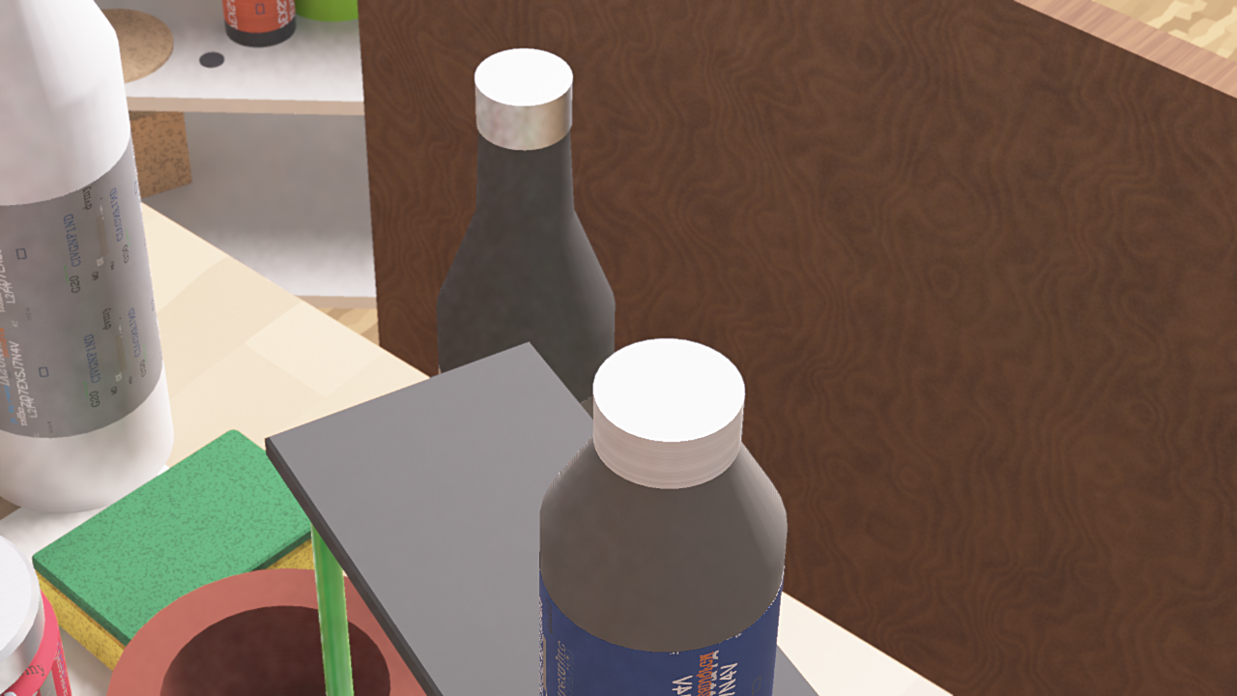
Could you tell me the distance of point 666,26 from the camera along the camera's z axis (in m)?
1.065

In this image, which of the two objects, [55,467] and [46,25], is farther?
[55,467]

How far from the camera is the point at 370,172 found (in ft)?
4.185

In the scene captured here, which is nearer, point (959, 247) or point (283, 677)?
point (283, 677)

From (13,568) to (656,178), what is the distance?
484mm

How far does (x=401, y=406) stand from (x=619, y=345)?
0.559 m

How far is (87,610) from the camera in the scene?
853 millimetres

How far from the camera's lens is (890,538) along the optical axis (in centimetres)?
114.6

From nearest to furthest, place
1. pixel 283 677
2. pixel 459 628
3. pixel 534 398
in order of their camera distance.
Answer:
pixel 459 628 < pixel 534 398 < pixel 283 677

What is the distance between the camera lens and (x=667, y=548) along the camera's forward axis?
1.584ft

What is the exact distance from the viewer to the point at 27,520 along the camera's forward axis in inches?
36.33

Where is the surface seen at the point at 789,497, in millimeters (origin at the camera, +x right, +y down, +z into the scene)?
(83, 73, 1181)

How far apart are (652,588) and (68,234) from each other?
1.370ft

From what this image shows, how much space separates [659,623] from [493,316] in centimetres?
30.8

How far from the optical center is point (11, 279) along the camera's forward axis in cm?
84.8

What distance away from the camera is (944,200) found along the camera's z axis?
100.7 centimetres

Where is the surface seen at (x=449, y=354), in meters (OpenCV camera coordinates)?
(-0.056, 0.002, 0.804)
